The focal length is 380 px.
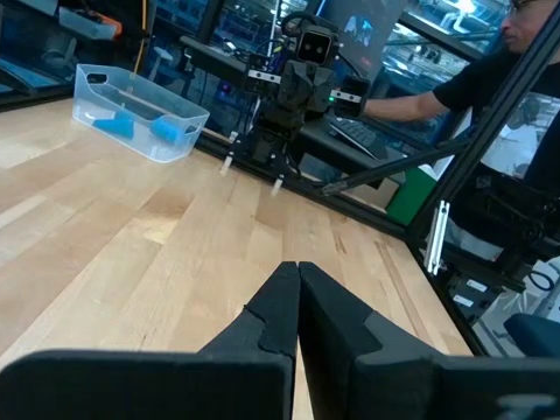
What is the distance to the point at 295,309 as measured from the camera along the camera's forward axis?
0.074 m

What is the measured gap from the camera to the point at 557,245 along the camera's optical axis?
0.795 metres

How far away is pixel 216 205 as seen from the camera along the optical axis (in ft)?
1.817

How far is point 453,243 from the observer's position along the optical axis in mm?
872

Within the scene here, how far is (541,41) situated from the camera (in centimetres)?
66.0

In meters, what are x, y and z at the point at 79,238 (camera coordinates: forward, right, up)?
(0.352, -0.193, -0.027)

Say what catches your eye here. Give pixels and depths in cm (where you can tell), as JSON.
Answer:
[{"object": "dark blue blocks", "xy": [119, 123], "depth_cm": 59.8}, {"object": "clear bin", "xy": [182, 117]}]

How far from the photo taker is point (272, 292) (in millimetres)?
82

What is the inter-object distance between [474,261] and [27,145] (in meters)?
0.850

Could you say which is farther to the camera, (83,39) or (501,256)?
(83,39)

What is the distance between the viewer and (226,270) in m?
0.421

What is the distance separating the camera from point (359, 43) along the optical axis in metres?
1.187

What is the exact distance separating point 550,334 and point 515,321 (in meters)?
0.123

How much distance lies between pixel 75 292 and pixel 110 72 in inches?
20.27

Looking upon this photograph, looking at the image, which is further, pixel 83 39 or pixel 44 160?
pixel 83 39

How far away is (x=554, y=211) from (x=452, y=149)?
271 mm

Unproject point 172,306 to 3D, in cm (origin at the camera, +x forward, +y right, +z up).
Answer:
(33.1, -9.7, -8.6)

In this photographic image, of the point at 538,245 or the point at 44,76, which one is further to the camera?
the point at 44,76
